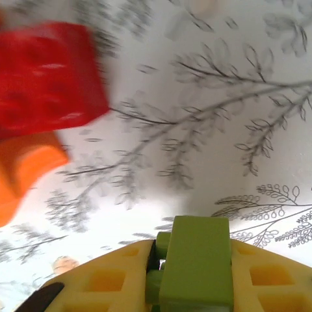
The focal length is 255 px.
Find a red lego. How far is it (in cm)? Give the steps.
Pixel: (33, 78)
Endpoints: (17, 29), (42, 131)
Apparent size = sqrt((42 - 17)^2 + (131 - 29)^2) = 105 px
True size ≈ 3.1 cm
Depth = focal length * true size / apparent size = 255 * 3.1 / 105 = 7.5 cm
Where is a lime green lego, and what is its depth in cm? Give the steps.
Pixel: (195, 260)
Endpoints: (164, 264), (231, 264)
Apparent size = 231 - 164 = 67 px
True size ≈ 1.9 cm
Depth = focal length * true size / apparent size = 255 * 1.9 / 67 = 7.2 cm
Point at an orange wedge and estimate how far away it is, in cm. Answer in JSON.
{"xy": [10, 175], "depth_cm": 8.2}
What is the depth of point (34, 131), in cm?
8.6
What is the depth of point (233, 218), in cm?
11.0
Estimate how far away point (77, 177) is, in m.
0.114
